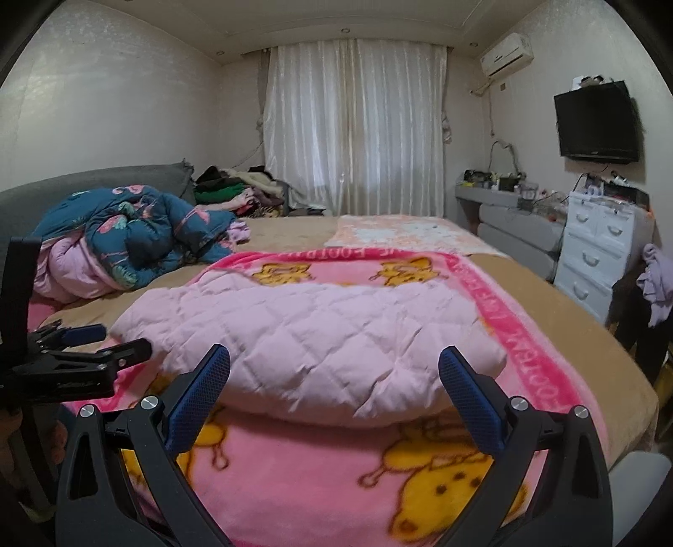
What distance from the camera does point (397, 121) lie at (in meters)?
2.51

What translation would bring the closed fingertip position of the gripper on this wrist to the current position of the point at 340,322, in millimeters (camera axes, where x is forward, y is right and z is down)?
(208, 7, 23)

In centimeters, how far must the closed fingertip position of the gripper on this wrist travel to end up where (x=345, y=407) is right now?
15.6

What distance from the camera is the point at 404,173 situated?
2.75 meters

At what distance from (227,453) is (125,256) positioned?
0.89 meters

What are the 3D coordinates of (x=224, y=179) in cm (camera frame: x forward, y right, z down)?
(211.2, -101.0, -89.8)

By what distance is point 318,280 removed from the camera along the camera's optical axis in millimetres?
760

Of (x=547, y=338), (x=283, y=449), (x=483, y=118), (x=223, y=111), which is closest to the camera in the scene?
(x=283, y=449)

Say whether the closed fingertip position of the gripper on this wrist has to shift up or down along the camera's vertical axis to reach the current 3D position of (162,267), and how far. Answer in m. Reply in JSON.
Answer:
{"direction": "up", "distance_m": 0.075}

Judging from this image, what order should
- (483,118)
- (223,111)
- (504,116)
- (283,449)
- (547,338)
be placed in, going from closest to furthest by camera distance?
(283,449) < (547,338) < (504,116) < (483,118) < (223,111)

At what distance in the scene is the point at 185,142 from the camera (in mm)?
2141

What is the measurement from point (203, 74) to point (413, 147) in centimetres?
272.6

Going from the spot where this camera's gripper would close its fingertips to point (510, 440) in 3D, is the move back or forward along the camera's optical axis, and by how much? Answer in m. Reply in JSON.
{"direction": "back", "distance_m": 0.080}

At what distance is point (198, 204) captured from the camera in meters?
2.15

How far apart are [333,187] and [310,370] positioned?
2.79 m

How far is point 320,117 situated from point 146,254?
8.253 feet

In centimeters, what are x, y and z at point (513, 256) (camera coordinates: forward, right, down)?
(163.0, 137.2, -15.3)

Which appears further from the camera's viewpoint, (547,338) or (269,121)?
(269,121)

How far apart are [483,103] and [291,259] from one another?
3192 mm

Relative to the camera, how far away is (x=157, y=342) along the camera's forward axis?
0.29m

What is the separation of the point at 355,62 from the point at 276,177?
1.73 meters

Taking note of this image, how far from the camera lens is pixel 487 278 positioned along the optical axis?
0.69 meters

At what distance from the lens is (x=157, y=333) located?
0.30 m

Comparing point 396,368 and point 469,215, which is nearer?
point 396,368

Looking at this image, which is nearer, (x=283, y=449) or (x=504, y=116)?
(x=283, y=449)

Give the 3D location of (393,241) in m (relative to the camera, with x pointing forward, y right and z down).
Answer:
(1.149, 0.268, -0.160)

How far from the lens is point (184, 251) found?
98.9cm
